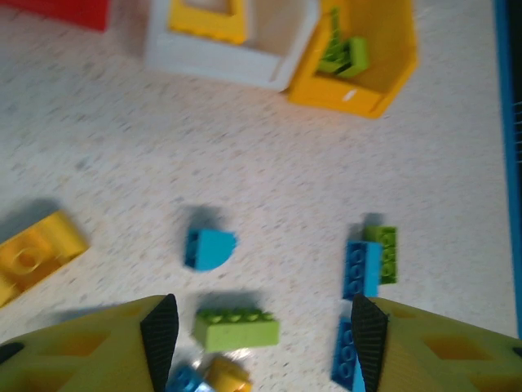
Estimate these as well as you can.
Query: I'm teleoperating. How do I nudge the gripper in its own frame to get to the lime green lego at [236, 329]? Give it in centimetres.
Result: left 2.2 cm, down 12.8 cm, forward 10.1 cm
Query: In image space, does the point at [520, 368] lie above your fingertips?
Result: no
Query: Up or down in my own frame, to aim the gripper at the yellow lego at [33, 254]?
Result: down
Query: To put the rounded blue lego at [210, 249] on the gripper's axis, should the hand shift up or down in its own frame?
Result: down
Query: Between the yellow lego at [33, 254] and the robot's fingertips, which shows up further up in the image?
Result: the yellow lego at [33, 254]
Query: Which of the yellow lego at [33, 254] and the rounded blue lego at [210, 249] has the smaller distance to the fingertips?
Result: the rounded blue lego
